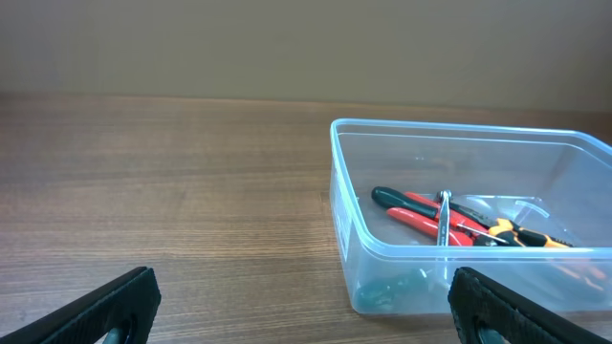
Query: To center the gripper on the container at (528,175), go left or right?
Result: Right.
Query: Moving forward 20 cm along where it's aimed, does the hand stay short of the container? Write 1 for yes and 0 for no.
Result: 1
